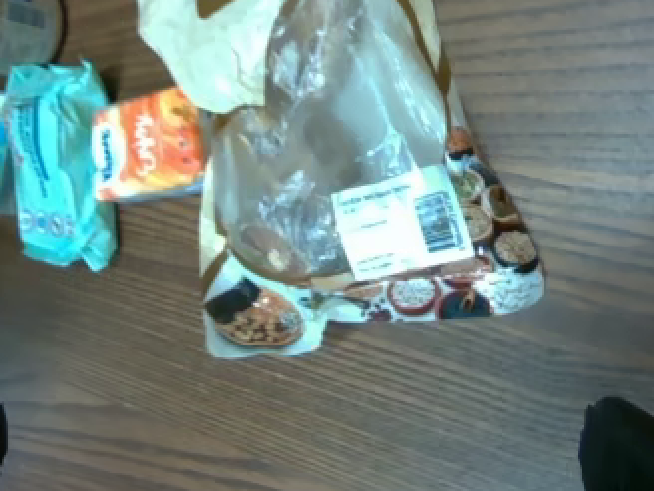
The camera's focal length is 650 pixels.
- Relative to where the hand is now, is the teal pack located at x=56, y=94 left or right?
- Left.
- If the gripper moves 10 centimetres in the direction it points, is it still short of the teal pack located at x=56, y=94, or not?
- Yes.
